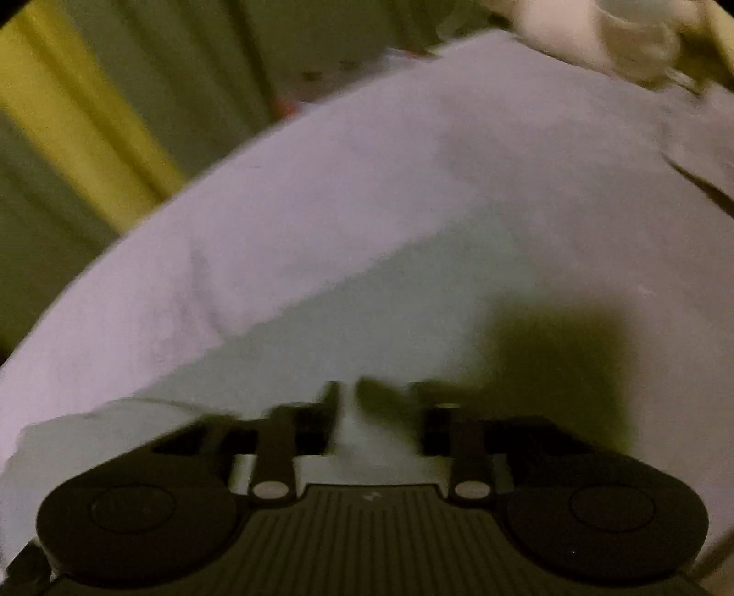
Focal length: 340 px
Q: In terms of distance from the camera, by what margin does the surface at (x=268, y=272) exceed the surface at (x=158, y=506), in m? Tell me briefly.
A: The front-to-back separation from the surface at (x=158, y=506) back to the surface at (x=268, y=272) is 0.266 m.
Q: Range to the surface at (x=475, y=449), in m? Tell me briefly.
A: The surface at (x=475, y=449) lies at roughly 0.067 m from the camera.
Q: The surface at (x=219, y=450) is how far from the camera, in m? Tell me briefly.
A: The z-distance from the camera to the surface at (x=219, y=450) is 0.066 m.
